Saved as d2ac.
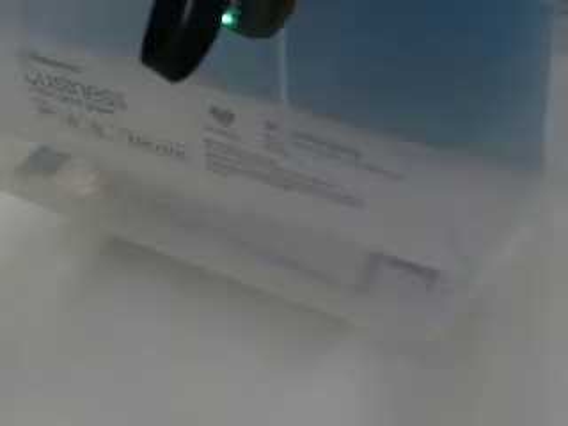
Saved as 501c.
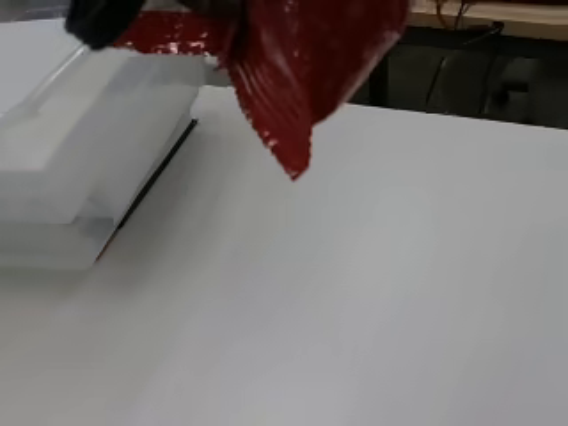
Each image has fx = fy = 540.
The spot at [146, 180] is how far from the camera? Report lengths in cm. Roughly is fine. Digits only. 60
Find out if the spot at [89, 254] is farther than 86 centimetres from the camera no
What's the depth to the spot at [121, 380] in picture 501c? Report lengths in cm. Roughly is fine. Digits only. 42
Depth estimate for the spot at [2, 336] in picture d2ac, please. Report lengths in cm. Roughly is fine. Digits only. 29
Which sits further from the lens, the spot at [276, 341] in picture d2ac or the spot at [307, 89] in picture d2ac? spot at [276, 341] in picture d2ac
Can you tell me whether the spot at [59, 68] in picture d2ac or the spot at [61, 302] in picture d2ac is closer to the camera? spot at [59, 68] in picture d2ac
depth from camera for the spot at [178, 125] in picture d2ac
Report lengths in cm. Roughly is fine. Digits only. 20
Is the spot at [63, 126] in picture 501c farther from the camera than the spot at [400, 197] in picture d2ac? yes
